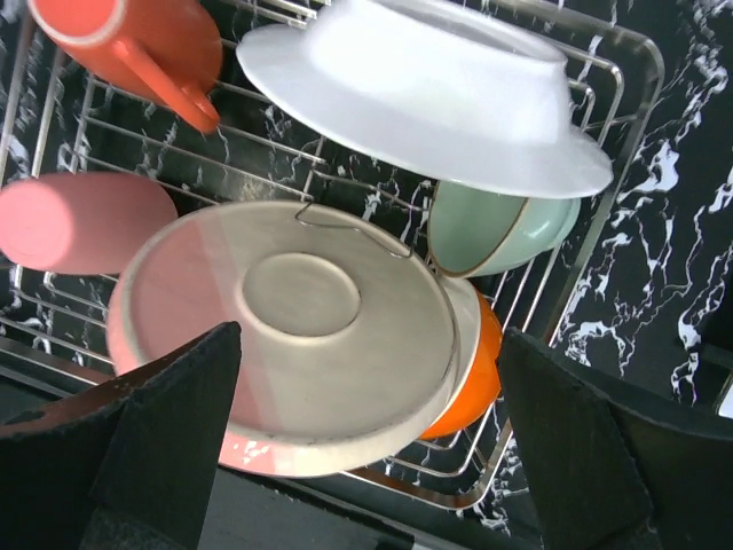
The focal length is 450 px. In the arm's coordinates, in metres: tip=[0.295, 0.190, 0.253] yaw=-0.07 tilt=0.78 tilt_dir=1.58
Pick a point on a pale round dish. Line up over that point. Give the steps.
Pale round dish: pixel (349, 332)
Where the gripper would land: (387, 290)
Offset right in the picture ~ -0.020 m
Offset up in the picture ~ -0.019 m
Picture right, in the arm's axes = (cos(yaw), sin(yaw)) = (cos(-0.07), sin(-0.07)) = (0.998, -0.070)
Picture up, in the arm's axes = (-sin(yaw), cos(yaw)) = (0.070, 0.998)
Move = offset right * picture right + offset up * picture up = -0.020 * (0.998, -0.070) + (-0.019) * (0.070, 0.998) = (-0.021, -0.018) m
Target = tip + move = (0.295, 0.190) + (-0.021, -0.018) = (0.274, 0.172) m
Length of the move = sqrt((-0.021)**2 + (-0.018)**2) = 0.028 m
Already lined up (within 0.02 m)? 0.028 >= 0.02, so no
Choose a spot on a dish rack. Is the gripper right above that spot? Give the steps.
Dish rack: pixel (93, 126)
Where the gripper would land: (387, 290)
Offset right in the picture ~ -0.258 m
Offset up in the picture ~ 0.133 m
Picture right, in the arm's axes = (cos(yaw), sin(yaw)) = (cos(-0.07), sin(-0.07)) = (0.998, -0.070)
Picture up, in the arm's axes = (-sin(yaw), cos(yaw)) = (0.070, 0.998)
Move = offset right * picture right + offset up * picture up = -0.258 * (0.998, -0.070) + 0.133 * (0.070, 0.998) = (-0.248, 0.151) m
Target = tip + move = (0.295, 0.190) + (-0.248, 0.151) = (0.047, 0.341) m
Length of the move = sqrt((-0.248)**2 + 0.151**2) = 0.290 m
Lined up (within 0.02 m)? 0.290 >= 0.02, so no
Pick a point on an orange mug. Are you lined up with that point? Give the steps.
Orange mug: pixel (156, 48)
Where the gripper would land: (387, 290)
Offset right in the picture ~ -0.138 m
Offset up in the picture ~ 0.150 m
Picture right, in the arm's axes = (cos(yaw), sin(yaw)) = (cos(-0.07), sin(-0.07)) = (0.998, -0.070)
Picture up, in the arm's axes = (-sin(yaw), cos(yaw)) = (0.070, 0.998)
Move = offset right * picture right + offset up * picture up = -0.138 * (0.998, -0.070) + 0.150 * (0.070, 0.998) = (-0.127, 0.159) m
Target = tip + move = (0.295, 0.190) + (-0.127, 0.159) = (0.168, 0.349) m
Length of the move = sqrt((-0.127)**2 + 0.159**2) = 0.203 m
Lined up (within 0.02 m)? 0.203 >= 0.02, so no
